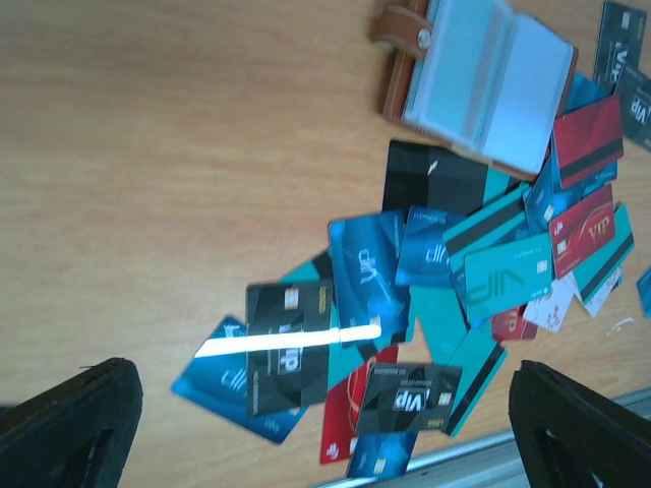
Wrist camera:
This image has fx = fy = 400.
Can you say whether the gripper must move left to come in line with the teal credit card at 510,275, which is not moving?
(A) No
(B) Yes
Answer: (A)
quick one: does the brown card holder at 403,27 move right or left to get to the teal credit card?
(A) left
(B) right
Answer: (B)
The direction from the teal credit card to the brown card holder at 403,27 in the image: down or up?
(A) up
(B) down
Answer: (A)
